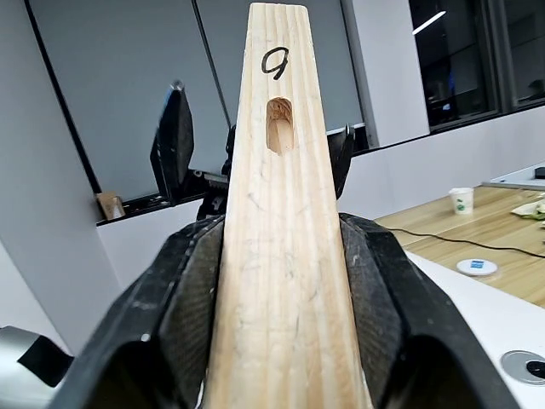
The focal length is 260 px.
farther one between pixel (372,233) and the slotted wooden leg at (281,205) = The slotted wooden leg at (281,205).
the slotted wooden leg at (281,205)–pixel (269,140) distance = 3.5 cm.
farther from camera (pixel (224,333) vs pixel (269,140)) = Pixel (269,140).
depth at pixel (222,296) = 7.6 cm.
